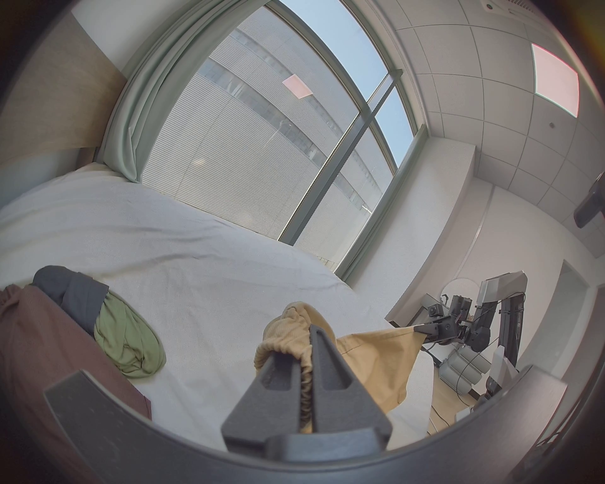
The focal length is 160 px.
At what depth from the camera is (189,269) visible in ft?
1.388

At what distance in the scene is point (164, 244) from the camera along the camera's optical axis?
43.1 cm

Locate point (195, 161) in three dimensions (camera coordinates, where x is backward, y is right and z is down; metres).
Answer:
(-0.913, -0.724, -0.550)

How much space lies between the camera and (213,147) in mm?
941

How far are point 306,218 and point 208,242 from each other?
101.5 centimetres

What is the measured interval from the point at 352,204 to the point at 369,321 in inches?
54.23

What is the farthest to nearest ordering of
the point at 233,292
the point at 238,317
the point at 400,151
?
1. the point at 400,151
2. the point at 233,292
3. the point at 238,317

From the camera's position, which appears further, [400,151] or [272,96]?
[400,151]

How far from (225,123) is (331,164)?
3.253 ft

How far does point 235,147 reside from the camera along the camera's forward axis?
3.366 ft

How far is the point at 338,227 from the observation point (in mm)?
1902

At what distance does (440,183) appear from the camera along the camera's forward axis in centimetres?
170.2

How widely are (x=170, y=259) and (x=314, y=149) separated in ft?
4.694

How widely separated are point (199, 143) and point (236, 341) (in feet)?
3.851

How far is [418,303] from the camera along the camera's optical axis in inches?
77.92

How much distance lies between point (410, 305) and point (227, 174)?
2.748m

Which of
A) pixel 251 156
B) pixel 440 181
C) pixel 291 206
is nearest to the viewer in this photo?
pixel 251 156

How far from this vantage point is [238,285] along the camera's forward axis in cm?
51.4

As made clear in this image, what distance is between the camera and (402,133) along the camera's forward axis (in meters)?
1.855

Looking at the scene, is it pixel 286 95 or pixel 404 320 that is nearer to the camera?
pixel 286 95

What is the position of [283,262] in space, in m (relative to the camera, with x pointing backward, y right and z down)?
(-0.998, -0.117, 0.123)

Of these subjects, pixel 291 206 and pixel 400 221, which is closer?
pixel 291 206

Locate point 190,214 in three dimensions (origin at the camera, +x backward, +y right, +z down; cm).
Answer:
(-76.4, -60.0, -14.8)
